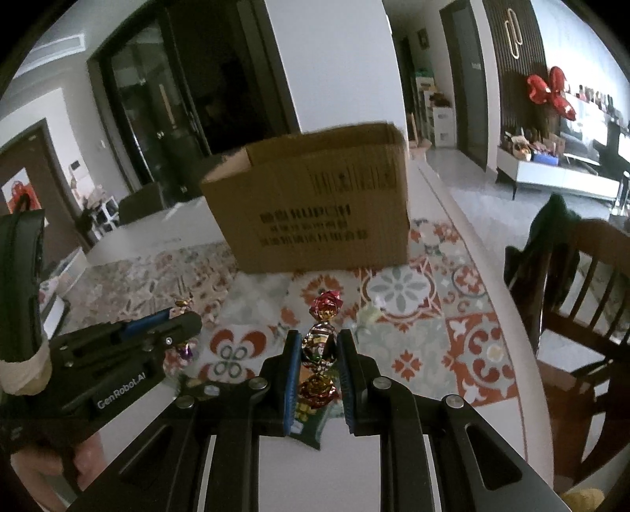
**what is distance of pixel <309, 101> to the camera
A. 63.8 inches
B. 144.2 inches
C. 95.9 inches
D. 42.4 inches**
D.

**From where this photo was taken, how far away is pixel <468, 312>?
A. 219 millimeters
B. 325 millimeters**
A.

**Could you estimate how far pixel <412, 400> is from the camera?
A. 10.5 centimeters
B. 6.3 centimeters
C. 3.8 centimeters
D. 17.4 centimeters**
B.

